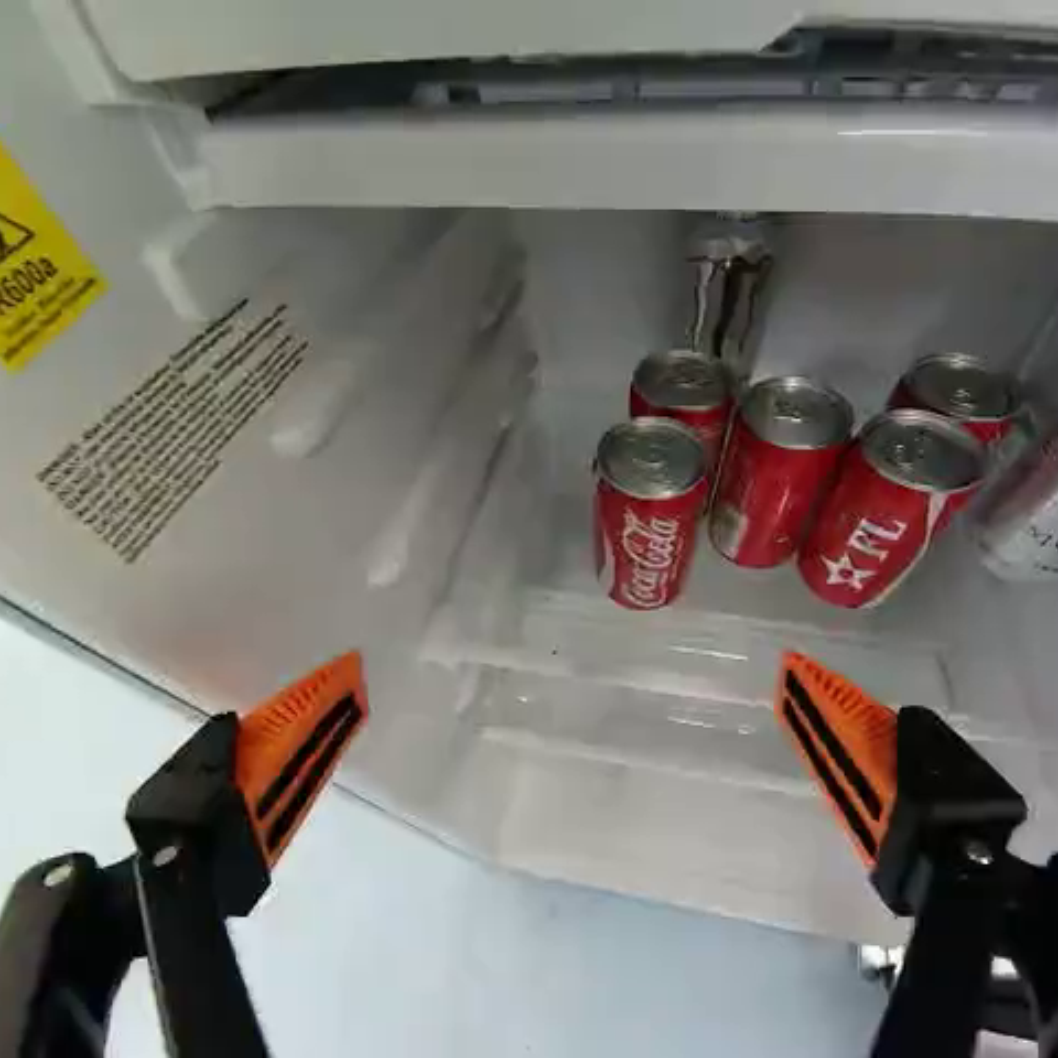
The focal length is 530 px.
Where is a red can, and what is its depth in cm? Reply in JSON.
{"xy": [792, 428], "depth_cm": 25.8}
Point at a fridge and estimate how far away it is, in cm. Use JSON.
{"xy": [252, 307], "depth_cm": 15.6}
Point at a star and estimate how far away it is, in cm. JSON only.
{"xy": [840, 571], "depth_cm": 28.6}
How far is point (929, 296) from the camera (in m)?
0.359
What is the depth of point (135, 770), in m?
0.639
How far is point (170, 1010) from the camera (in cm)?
7.9
